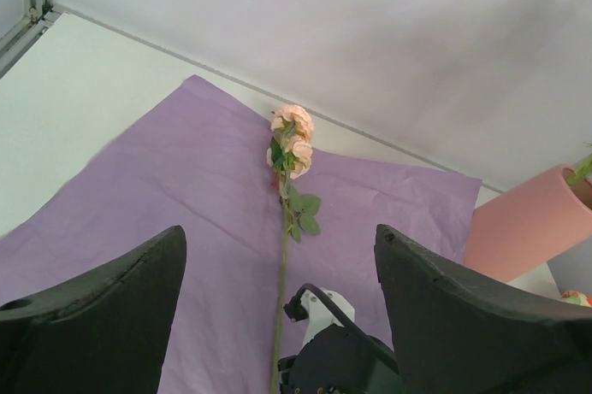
Input: To move the vase to the centre of the picture, should it be slid right or left?
Output: Left
Input: If the vase were moved across to the opposite side of the gripper, which way would it go in the image, left or right?
Output: Left
